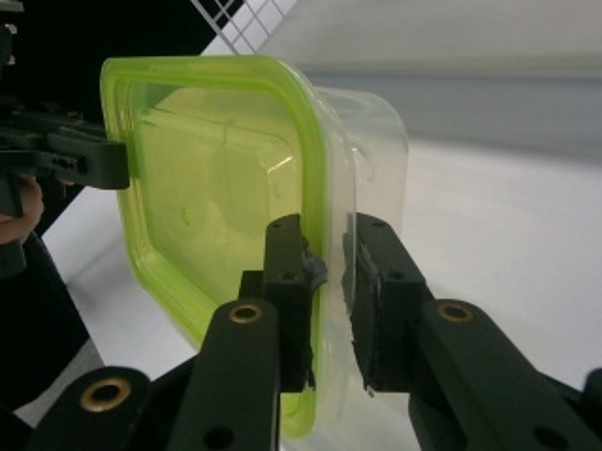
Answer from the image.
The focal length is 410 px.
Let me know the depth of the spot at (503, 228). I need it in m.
0.177 meters
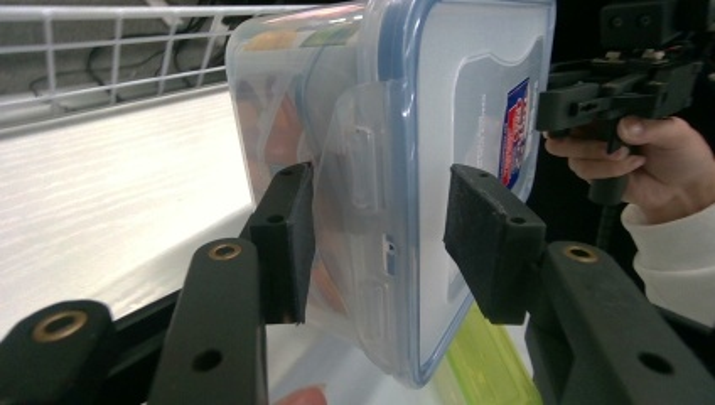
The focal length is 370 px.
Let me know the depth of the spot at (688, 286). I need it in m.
0.322 meters
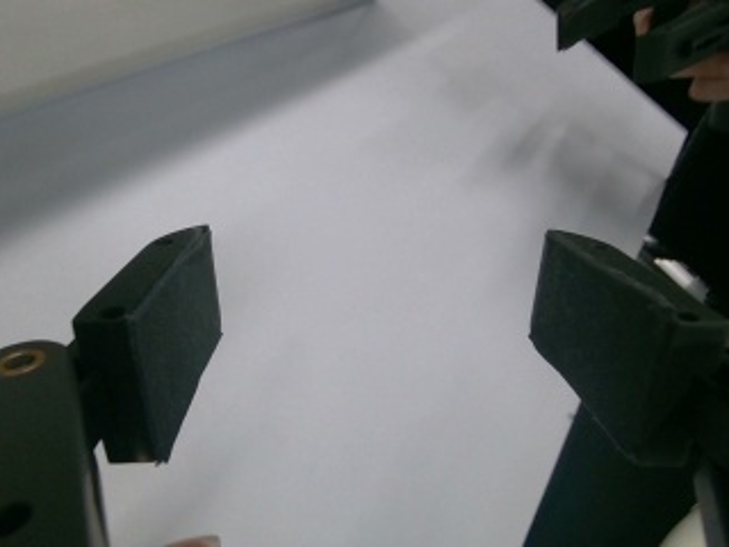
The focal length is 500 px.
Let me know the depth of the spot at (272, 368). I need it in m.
0.194 meters
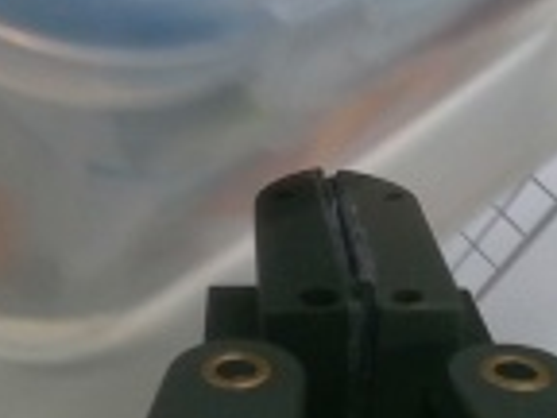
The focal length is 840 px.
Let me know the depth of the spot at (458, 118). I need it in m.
0.182 meters
